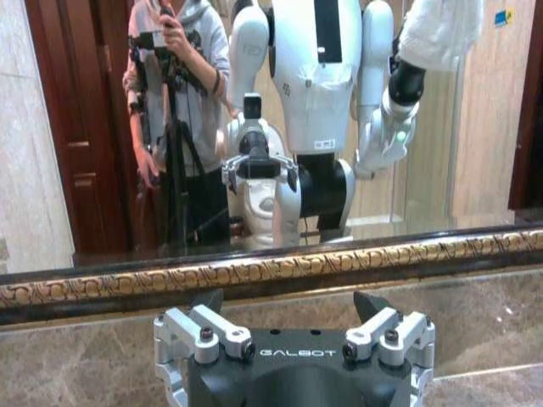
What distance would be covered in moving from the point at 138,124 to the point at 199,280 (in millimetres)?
1043

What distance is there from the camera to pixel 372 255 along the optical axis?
344mm

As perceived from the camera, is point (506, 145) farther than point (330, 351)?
Yes

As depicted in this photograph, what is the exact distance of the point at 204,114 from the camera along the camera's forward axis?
1.258 metres

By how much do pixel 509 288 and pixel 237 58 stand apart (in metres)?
0.711

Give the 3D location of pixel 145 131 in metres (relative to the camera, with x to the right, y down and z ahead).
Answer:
(-0.569, -0.247, 1.200)

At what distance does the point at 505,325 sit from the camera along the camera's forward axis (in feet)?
1.274

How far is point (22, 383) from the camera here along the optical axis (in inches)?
13.54

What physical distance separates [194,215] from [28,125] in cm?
68.8

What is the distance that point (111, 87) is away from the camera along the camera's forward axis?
1.454 meters

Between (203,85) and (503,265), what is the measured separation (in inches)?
44.63

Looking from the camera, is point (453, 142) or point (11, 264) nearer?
point (11, 264)

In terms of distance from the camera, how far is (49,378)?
1.136 ft

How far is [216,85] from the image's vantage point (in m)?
1.181

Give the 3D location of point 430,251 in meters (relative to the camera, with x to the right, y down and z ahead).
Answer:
(0.198, 0.044, 0.349)

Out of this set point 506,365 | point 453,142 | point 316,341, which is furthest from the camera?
point 453,142

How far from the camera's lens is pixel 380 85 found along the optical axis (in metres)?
0.879

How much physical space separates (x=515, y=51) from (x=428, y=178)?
0.861 meters

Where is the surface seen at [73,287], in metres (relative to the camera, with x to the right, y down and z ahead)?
(-0.240, 0.073, 0.324)

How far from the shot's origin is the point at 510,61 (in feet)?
5.276

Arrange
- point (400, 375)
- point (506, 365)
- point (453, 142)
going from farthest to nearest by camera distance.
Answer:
point (453, 142) → point (506, 365) → point (400, 375)

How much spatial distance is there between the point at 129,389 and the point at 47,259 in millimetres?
646

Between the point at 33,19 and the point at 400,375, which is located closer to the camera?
the point at 400,375
